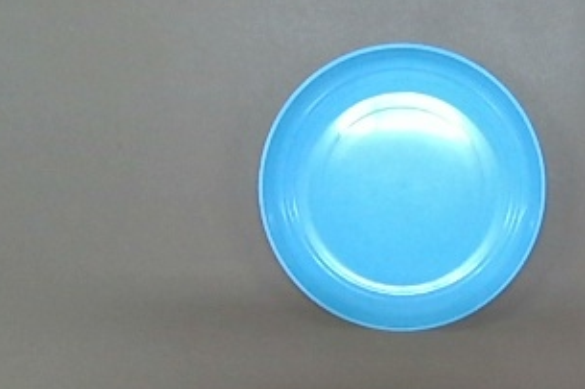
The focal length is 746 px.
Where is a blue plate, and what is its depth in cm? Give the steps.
Position in the image: (401, 190)
Edges: (257, 187), (545, 187)
Apparent span = 545 - 257 = 288 px
Real span ≈ 19.9 cm
Distance from the camera = focal length × real span / apparent span = 746 × 19.9 / 288 = 51.5 cm
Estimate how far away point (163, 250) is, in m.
0.543
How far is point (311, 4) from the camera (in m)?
0.511
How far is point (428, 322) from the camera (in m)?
0.531
